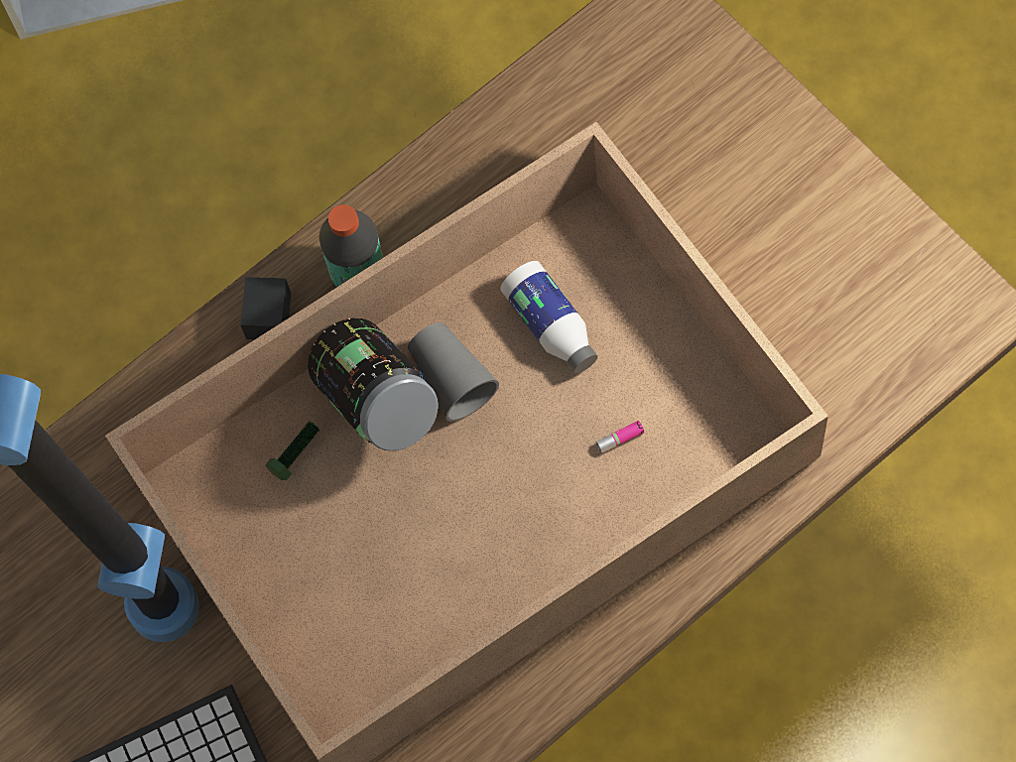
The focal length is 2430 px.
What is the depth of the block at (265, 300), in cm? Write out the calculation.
Actual size: about 6.1 cm
Opposite edges: (264, 332), (266, 277)
Apparent size = sqrt((266 - 264)^2 + (332 - 277)^2) = 55 px
Distance from the camera = focal length * actual size / apparent size = 2430 * 6.1 / 55 = 269.5 cm
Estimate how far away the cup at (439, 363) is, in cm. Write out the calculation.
Actual size: about 10.3 cm
Opposite edges: (416, 336), (479, 408)
Apparent size = sqrt((479 - 416)^2 + (408 - 336)^2) = 96 px
Distance from the camera = focal length * actual size / apparent size = 2430 * 10.3 / 96 = 260.7 cm
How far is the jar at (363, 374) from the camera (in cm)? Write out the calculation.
Actual size: about 15.3 cm
Opposite edges: (323, 332), (422, 436)
Apparent size = sqrt((422 - 323)^2 + (436 - 332)^2) = 144 px
Distance from the camera = focal length * actual size / apparent size = 2430 * 15.3 / 144 = 258.2 cm
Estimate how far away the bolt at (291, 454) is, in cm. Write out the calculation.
Actual size: about 6.8 cm
Opposite edges: (273, 473), (318, 428)
Apparent size = sqrt((318 - 273)^2 + (473 - 428)^2) = 64 px
Distance from the camera = focal length * actual size / apparent size = 2430 * 6.8 / 64 = 258.2 cm
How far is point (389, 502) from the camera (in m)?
2.511
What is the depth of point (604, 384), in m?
2.544
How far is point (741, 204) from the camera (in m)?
2.613
